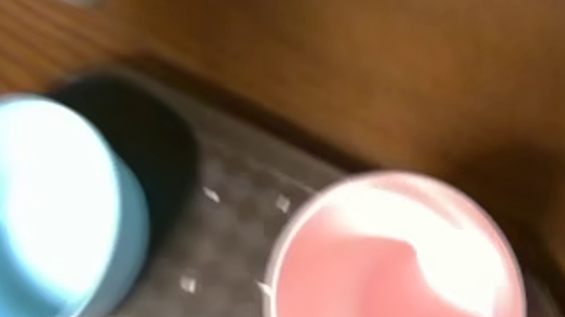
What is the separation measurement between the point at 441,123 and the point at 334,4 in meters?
0.086

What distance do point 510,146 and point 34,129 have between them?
22.7 centimetres

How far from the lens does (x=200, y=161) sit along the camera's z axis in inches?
11.64

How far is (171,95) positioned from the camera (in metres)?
0.307

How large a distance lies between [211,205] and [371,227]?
11.4cm

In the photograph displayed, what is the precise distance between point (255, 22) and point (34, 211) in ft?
0.511

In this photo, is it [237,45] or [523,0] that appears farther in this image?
[237,45]

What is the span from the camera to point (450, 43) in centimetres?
27.5

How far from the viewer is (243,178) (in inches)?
11.22

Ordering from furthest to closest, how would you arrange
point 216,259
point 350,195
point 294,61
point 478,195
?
point 294,61 → point 216,259 → point 478,195 → point 350,195

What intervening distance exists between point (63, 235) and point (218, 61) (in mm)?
123

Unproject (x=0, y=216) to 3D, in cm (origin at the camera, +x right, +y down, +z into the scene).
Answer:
(-15.0, 3.1, 31.6)

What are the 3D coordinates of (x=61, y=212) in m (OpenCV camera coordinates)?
(-0.116, 0.029, 0.312)

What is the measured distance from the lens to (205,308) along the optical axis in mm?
273

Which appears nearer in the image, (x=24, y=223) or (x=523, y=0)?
(x=523, y=0)

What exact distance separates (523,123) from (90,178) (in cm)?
21.7

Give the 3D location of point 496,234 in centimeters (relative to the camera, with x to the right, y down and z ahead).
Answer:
(6.2, 2.2, 16.4)

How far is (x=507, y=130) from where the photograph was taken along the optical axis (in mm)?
255

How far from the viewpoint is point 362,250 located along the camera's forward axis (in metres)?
0.200

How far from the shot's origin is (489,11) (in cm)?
27.3

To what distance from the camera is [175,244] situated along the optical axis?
0.943 feet

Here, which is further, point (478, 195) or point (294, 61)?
point (294, 61)

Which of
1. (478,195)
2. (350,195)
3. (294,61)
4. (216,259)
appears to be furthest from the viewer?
(294,61)
